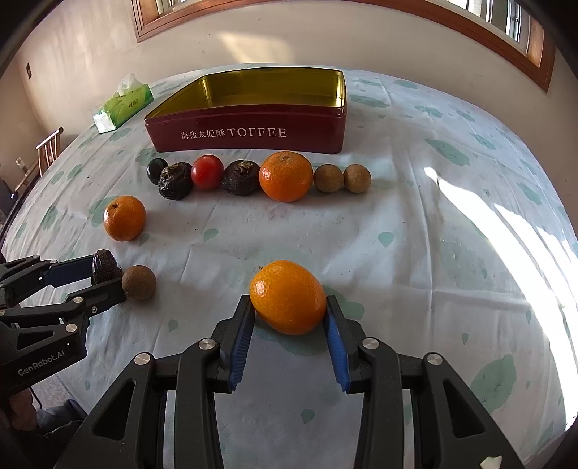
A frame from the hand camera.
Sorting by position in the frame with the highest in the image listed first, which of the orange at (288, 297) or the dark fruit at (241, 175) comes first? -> The dark fruit
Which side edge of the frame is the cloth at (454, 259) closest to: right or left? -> Right
